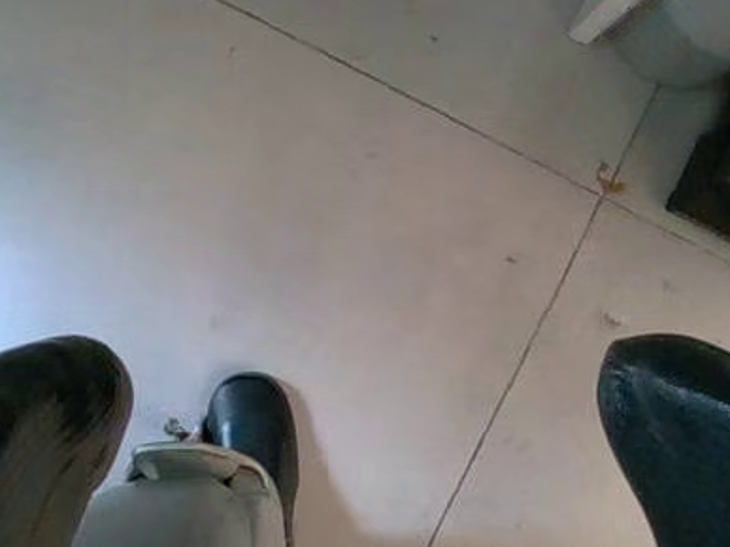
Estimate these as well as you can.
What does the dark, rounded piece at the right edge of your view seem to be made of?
Shiny plastic or rubber
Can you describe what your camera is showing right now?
I'm looking at a pale floor with thin dark seams and a few specks of debris, with dark rounded shapes along the bottom and part of a pale object and a dark item at the upper right.
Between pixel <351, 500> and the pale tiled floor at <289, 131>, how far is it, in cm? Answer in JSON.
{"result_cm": 31.1}
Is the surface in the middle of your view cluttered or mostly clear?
Mostly clear, with a few specks
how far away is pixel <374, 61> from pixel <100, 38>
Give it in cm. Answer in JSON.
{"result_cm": 22.5}
